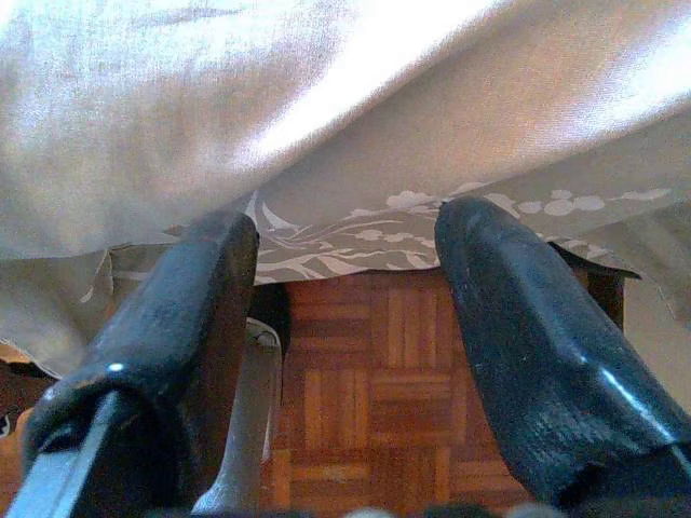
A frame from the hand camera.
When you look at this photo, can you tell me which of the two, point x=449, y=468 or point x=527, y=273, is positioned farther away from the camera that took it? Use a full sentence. Between point x=449, y=468 and point x=527, y=273, the greater distance from the camera belongs to point x=449, y=468.
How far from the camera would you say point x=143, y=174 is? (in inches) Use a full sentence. From the lens, point x=143, y=174 is about 5.0 inches away.
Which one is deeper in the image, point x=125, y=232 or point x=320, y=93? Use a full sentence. Ranking point x=320, y=93 and point x=125, y=232 by depth, the farther comes out as point x=125, y=232.
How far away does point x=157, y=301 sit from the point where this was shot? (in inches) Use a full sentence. Point x=157, y=301 lies at roughly 2.4 inches from the camera.
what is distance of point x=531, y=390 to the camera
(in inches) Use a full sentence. In camera coordinates, point x=531, y=390 has a depth of 2.4 inches.
